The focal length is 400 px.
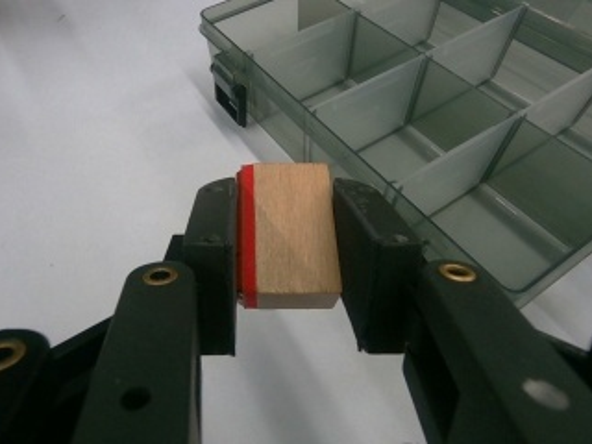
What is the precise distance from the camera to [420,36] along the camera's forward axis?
0.818ft

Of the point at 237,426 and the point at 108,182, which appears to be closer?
the point at 237,426

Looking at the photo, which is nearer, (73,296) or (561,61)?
(73,296)

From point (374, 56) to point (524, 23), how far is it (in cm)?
7.3

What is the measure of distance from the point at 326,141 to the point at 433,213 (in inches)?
2.40

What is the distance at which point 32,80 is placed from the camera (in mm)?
241

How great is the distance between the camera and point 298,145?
18.0 cm

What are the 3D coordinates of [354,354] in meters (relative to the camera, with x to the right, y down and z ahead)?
(0.021, 0.048, 0.149)

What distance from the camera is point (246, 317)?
0.156m

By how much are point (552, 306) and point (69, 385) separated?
0.549 feet

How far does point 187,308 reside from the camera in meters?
0.062

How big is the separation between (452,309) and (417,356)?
0.64 inches

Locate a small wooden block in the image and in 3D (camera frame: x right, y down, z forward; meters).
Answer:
[291,237], at (-0.001, 0.004, 0.097)

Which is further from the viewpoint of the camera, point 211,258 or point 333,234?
point 333,234

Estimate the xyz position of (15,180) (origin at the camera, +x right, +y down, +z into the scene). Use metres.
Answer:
(-0.146, -0.022, 0.195)

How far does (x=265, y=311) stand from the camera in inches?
6.20

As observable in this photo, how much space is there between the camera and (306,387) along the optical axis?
0.142m

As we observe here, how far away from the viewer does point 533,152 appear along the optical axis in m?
0.163
